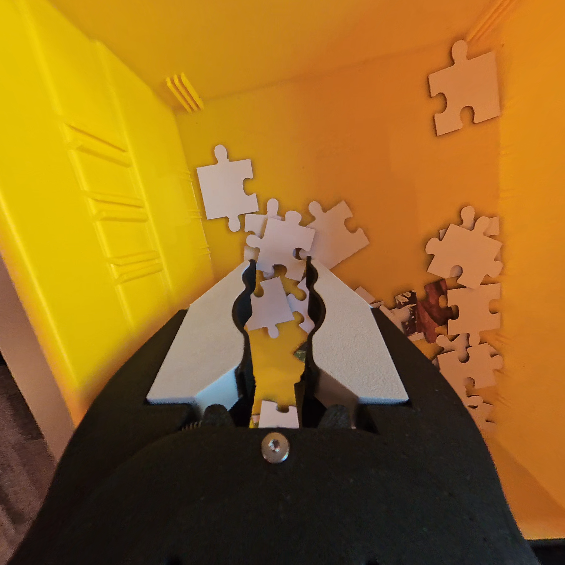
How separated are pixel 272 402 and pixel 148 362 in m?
0.130

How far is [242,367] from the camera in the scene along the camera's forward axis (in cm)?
7.2

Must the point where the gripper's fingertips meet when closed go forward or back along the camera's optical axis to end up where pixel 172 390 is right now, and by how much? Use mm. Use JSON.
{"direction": "back", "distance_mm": 87}

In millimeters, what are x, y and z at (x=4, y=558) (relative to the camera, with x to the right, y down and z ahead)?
(-1599, 1584, 1363)

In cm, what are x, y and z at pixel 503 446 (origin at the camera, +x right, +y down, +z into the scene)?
(16.0, 11.8, 17.1)

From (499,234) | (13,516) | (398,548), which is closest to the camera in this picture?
(398,548)

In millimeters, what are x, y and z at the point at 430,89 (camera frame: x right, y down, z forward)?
(81, -107, 131)

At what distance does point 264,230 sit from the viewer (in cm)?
15.4

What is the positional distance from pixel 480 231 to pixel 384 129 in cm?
8.4

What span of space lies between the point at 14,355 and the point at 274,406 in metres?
0.209

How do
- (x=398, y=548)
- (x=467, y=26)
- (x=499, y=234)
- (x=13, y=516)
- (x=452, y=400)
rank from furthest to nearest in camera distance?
(x=13, y=516) > (x=499, y=234) > (x=467, y=26) > (x=452, y=400) > (x=398, y=548)

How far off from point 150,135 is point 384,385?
0.148 meters

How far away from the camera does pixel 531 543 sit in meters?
0.200

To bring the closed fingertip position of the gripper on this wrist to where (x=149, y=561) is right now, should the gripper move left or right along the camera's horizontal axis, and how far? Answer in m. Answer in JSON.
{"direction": "left", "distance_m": 0.020}

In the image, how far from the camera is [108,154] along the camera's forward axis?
0.300 feet

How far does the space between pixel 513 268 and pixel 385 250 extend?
2.91 inches

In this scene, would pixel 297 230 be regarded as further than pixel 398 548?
Yes

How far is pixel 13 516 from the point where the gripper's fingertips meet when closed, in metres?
2.231

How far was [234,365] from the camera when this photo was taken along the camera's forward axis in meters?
0.072

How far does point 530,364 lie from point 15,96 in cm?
25.6

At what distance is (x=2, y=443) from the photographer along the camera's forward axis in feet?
3.822

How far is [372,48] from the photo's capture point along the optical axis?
12.3cm

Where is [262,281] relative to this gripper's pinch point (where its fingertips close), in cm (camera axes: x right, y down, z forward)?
(-1.3, 1.4, 0.9)

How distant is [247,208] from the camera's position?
150mm

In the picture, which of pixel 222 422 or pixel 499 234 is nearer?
pixel 222 422

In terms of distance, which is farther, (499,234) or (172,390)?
(499,234)

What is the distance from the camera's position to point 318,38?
0.369ft
